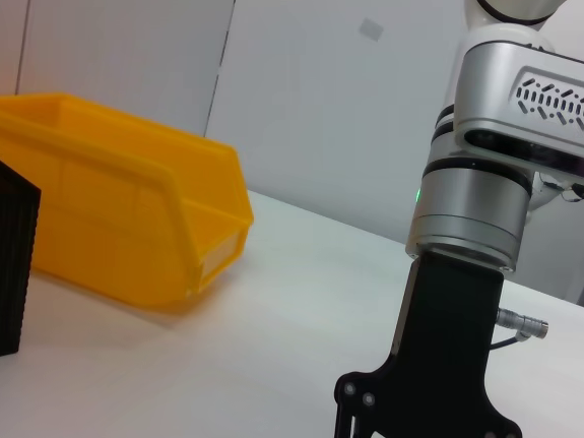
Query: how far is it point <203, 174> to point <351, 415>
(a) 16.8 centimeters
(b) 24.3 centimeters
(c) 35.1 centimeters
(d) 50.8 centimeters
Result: c
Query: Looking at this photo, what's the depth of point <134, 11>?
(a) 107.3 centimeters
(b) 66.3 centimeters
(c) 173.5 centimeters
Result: b
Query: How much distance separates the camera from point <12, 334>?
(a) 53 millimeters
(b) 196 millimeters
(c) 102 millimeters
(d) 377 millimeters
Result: d
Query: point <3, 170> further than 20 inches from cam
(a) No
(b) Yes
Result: a
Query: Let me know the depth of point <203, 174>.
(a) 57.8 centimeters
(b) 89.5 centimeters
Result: a
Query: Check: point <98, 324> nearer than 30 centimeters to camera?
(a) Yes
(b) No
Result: b
